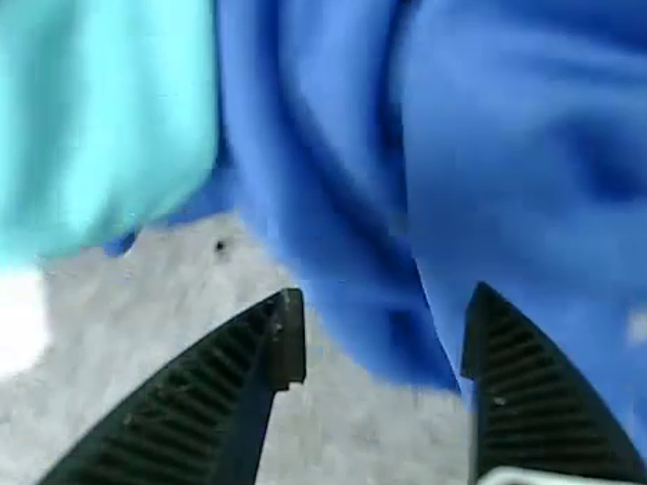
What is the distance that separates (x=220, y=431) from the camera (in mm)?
93

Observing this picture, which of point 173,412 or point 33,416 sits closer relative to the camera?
point 173,412

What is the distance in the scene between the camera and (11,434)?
18.9 cm

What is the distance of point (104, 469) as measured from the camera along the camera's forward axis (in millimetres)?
86

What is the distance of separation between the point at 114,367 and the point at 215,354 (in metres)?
0.081

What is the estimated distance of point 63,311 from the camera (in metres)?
0.170

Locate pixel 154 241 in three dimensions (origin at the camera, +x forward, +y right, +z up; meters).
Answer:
(0.159, -0.043, 0.000)

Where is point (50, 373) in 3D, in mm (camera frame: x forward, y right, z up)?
(180, -76, -36)

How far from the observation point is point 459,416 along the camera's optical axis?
0.189 m

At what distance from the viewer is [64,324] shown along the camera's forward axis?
17.2 centimetres

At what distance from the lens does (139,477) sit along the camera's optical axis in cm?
8.5

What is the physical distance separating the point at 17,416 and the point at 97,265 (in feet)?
0.194

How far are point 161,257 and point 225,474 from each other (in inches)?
3.17

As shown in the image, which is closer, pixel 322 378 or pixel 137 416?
pixel 137 416

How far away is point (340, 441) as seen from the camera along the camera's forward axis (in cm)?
19.3

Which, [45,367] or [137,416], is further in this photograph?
[45,367]

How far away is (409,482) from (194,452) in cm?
13.1

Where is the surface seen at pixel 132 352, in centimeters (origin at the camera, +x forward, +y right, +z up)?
(17.6, -5.2, -3.0)

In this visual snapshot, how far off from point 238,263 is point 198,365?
58 millimetres

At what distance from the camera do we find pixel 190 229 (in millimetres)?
157

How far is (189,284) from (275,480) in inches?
2.92
